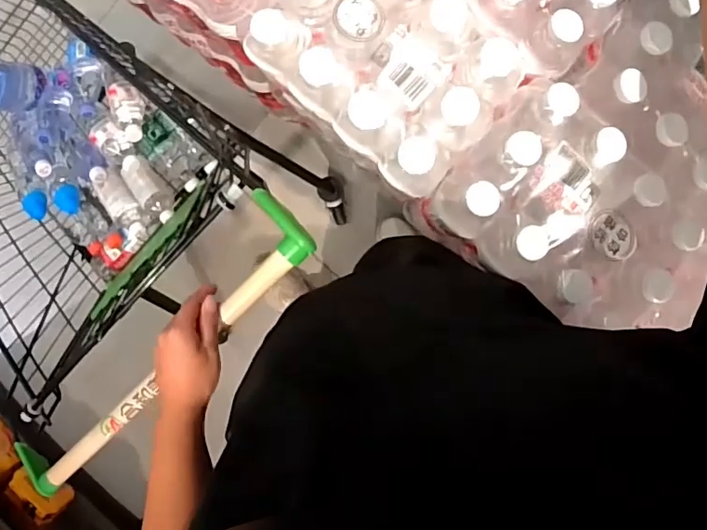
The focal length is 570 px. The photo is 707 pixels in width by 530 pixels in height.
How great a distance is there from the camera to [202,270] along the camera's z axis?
4.930 feet

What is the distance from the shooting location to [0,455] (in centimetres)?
145.3

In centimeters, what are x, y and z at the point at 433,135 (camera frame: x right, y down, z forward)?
(7.0, -11.0, 47.9)

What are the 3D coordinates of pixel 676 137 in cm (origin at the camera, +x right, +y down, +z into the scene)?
(31.3, -11.2, 47.2)

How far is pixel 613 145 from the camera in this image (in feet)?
1.563

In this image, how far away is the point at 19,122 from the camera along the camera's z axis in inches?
38.93

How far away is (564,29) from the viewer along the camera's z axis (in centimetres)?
45.4

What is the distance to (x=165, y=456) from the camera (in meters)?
0.529

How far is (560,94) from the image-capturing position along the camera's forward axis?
47.6 centimetres

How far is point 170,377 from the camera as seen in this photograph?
0.569m

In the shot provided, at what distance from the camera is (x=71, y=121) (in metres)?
0.992

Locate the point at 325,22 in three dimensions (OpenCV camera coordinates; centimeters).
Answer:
(-2.5, -24.4, 53.9)
